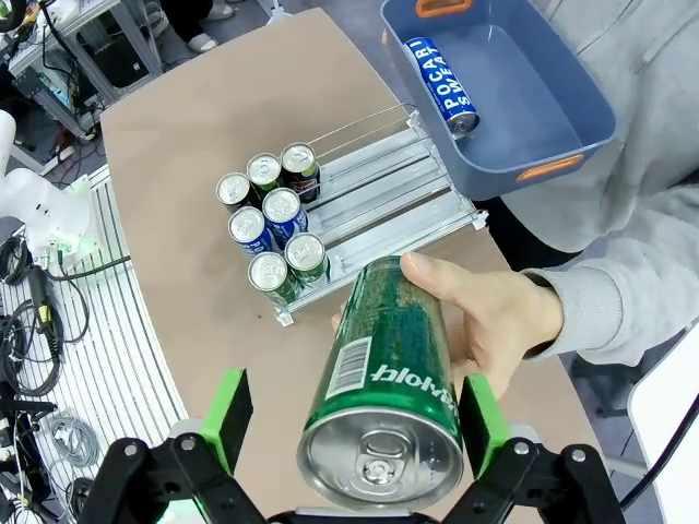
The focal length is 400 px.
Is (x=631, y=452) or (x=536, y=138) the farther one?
(x=631, y=452)

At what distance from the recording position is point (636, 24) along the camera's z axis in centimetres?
27.8

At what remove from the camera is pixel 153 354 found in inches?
29.68

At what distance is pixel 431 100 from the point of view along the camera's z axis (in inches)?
14.64

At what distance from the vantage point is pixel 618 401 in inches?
54.75

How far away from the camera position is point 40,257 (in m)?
0.759

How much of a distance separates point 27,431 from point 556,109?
1248 millimetres

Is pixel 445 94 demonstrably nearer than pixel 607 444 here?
Yes

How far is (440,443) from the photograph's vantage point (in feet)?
0.346

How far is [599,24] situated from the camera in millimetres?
324

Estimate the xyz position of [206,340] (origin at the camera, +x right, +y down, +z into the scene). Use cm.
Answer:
(-23.8, 11.7, 62.5)

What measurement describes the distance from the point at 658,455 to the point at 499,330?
68.2 centimetres

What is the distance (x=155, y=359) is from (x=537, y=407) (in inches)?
29.34

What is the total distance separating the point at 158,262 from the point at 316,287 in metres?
0.305

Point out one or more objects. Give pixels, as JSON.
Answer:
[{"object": "green can", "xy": [384, 384]}]

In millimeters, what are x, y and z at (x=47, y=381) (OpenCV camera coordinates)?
(-729, 269, 724)

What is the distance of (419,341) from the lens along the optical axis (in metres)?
0.150

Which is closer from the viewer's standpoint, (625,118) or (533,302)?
(533,302)
